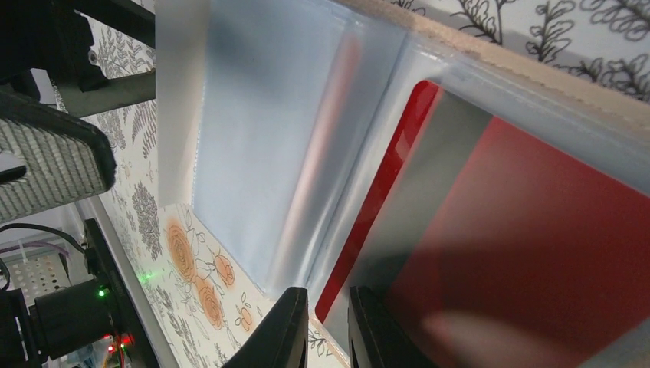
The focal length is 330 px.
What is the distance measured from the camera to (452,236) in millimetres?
72

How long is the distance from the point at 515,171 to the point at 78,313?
1.285 ft

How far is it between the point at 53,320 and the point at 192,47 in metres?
0.319

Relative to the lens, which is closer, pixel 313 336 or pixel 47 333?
pixel 313 336

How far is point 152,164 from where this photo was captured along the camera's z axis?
21.5 centimetres

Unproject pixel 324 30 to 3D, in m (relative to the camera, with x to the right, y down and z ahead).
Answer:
(0.000, -0.041, 0.085)

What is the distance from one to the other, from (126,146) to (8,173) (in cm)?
19.3

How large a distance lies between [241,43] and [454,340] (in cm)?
10.8

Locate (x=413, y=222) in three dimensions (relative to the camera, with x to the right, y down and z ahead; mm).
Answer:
(21, 9, 79)

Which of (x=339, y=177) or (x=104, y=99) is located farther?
(x=104, y=99)

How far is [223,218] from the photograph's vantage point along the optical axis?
15.0 cm

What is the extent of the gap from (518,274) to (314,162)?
0.058 meters

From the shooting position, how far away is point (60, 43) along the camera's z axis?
12.7 cm

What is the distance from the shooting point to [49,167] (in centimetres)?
7.2

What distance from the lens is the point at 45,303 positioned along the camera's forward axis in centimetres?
30.7

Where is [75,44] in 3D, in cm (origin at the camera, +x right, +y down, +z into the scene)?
(-10.2, -5.8, 13.2)

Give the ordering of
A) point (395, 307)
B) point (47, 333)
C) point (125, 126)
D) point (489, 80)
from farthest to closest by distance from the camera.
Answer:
point (47, 333) > point (125, 126) > point (395, 307) > point (489, 80)

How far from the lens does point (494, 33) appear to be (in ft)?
0.207

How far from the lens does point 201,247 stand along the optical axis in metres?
0.184

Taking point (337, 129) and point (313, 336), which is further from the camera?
point (313, 336)

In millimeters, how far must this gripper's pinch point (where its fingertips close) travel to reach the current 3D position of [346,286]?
7

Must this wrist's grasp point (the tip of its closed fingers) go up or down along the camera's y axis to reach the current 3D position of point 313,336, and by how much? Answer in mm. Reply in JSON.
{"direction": "down", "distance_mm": 24}

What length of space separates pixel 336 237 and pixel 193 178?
9.7cm

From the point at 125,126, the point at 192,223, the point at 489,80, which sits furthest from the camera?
the point at 125,126

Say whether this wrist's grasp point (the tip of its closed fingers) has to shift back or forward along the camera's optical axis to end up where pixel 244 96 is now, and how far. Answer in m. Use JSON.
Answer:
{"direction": "forward", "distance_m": 0.022}

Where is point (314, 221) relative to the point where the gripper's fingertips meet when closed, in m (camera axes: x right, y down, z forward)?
(-0.006, -0.023, 0.009)

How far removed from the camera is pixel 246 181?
0.128 metres
